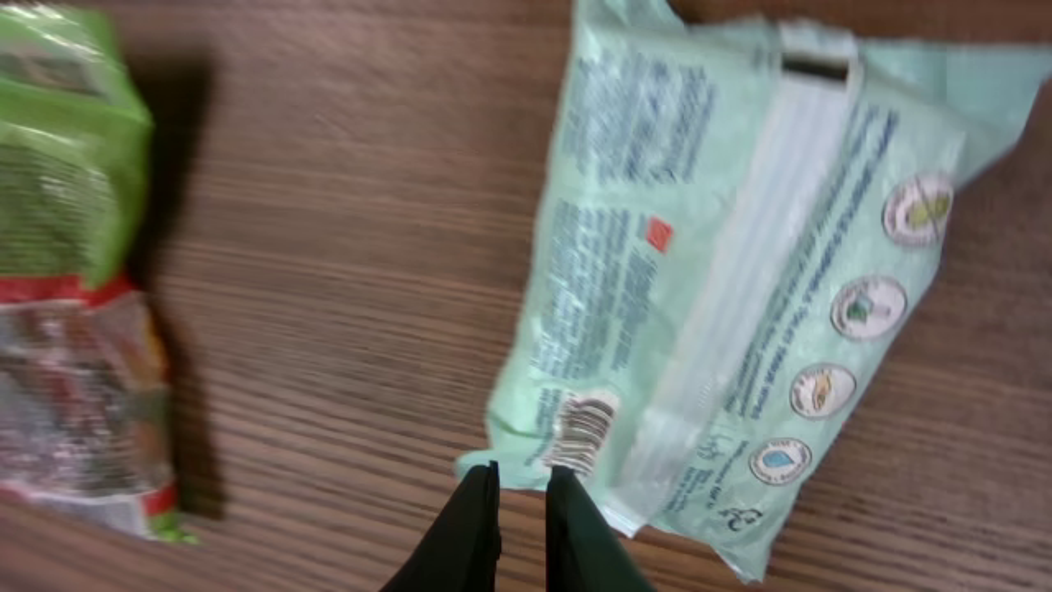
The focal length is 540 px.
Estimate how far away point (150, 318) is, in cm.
17.5
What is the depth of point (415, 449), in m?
0.165
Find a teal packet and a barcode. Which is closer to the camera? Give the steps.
Teal packet: at (768, 147), depth ≈ 9.0 cm
Barcode: at (589, 410), depth ≈ 12.3 cm
Compare the depths: 9.0 < 12.3
Closer to the camera: teal packet
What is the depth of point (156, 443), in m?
0.178
